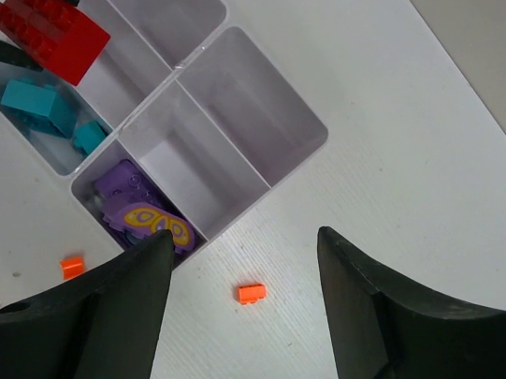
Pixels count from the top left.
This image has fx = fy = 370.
If the screen darkens row by row starting at the top, which of the red block at (60,36) or the teal lego at (38,106) goes dark first?
A. the teal lego B. the red block
B
To move the red block at (60,36) closer to the middle of the picture, which way would it have to go, left or right?
A. left B. right
B
With fake shallow focus locked on the nearest part of the scene, which of the teal lego at (38,106) or the red block at (60,36) would look crisper?
A. the red block B. the teal lego
A
In a nearest-first ordering of the red block at (60,36) and the teal lego at (38,106) by distance from the camera, would placing the teal lego at (38,106) first be wrong or correct?
A. wrong B. correct
A
